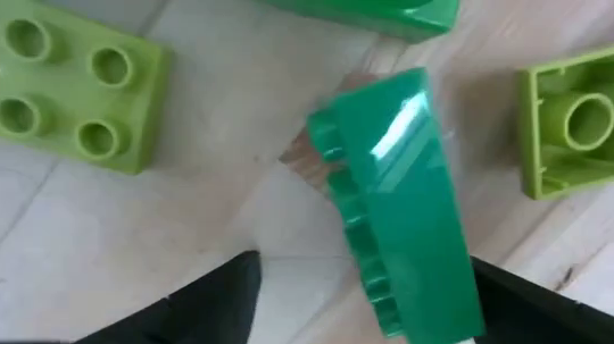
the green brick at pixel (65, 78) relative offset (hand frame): left 2.6 inches, then up 2.1 inches, then back 0.6 inches
